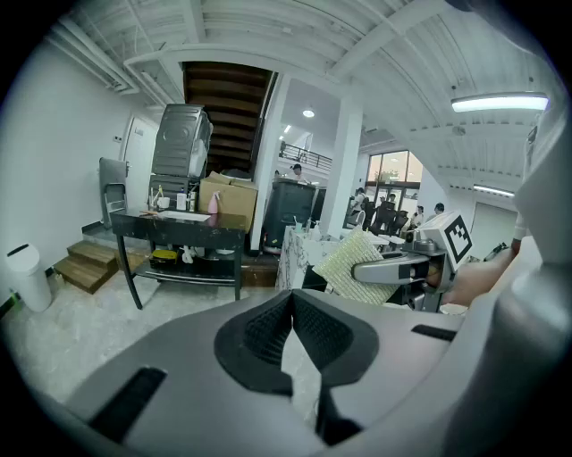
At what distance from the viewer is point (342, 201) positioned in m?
1.560

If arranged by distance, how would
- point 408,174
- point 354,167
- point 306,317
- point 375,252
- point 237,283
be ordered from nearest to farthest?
point 306,317 → point 375,252 → point 237,283 → point 354,167 → point 408,174

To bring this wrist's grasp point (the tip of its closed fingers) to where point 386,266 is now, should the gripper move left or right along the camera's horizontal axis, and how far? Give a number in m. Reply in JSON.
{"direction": "right", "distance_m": 0.122}

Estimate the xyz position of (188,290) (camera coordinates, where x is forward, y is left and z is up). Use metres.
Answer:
(1.156, 1.043, -0.681)

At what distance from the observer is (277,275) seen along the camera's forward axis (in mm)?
1527

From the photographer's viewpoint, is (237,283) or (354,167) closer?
(237,283)

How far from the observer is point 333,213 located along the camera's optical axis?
5.163ft

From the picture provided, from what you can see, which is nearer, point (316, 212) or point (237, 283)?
point (237, 283)

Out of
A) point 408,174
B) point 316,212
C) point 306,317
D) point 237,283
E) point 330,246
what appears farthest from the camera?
point 408,174

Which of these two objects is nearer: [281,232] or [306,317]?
[306,317]

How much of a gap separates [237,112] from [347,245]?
8.713 ft

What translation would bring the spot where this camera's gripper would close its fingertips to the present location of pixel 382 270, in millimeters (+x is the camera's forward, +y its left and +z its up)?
(43, -117, -6)

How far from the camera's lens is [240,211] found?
1279mm

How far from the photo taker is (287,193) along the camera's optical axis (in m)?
1.683

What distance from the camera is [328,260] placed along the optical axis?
188mm

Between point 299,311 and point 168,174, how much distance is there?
1807mm

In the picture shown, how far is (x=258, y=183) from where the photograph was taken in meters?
1.529

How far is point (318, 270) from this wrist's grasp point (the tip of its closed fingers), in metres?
0.088

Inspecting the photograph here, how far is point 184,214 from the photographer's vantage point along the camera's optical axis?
1029 millimetres

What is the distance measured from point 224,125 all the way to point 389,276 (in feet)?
9.754

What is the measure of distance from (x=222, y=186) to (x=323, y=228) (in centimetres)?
126.8

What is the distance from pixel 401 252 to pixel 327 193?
63.46 inches

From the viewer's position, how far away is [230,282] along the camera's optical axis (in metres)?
1.039

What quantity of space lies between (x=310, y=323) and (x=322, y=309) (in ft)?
0.062

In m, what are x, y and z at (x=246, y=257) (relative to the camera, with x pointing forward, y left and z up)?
(1.539, 0.487, -0.374)

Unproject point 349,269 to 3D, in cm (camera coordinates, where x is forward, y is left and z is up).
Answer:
(18.0, -8.8, -6.2)

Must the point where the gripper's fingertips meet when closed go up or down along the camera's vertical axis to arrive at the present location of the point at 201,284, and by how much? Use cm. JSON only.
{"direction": "down", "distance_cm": 43.0}
